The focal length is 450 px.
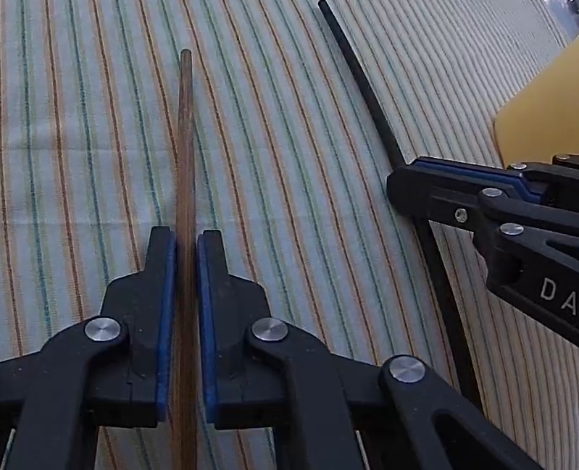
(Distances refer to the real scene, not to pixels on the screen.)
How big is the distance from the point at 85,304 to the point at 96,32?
0.314 feet

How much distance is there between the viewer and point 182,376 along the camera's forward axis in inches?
4.65

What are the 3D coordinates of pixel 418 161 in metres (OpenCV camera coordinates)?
(0.053, -0.027, 0.176)

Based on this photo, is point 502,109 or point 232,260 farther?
point 502,109

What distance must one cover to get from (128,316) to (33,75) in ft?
0.298

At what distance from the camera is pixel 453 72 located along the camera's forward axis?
238mm

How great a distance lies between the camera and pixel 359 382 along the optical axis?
0.267 ft

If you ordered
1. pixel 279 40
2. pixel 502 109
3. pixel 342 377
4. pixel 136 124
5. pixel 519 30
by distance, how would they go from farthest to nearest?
pixel 519 30 > pixel 502 109 > pixel 279 40 > pixel 136 124 > pixel 342 377

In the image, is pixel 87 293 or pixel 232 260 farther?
pixel 232 260

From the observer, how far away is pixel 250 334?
86 millimetres

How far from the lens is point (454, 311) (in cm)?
18.2

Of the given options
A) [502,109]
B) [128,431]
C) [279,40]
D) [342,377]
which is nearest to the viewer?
[342,377]

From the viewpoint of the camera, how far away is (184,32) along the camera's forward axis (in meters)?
0.154

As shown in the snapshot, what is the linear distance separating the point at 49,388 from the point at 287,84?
0.144 metres

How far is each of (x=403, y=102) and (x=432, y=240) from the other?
0.224 ft

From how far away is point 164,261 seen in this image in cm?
10.4

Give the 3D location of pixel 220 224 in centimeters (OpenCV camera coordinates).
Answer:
(-2.2, -0.3, 14.2)

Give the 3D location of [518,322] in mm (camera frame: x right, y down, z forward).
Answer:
(118, 50, 204)

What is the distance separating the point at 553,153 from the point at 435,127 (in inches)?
2.69

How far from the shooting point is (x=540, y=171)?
0.516 feet

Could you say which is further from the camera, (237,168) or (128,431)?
(237,168)

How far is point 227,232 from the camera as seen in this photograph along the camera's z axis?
0.142 metres

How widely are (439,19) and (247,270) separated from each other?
0.699 ft
